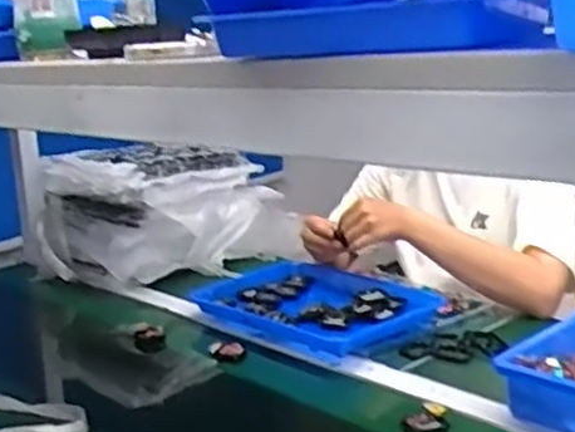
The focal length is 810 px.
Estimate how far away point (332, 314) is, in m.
1.21
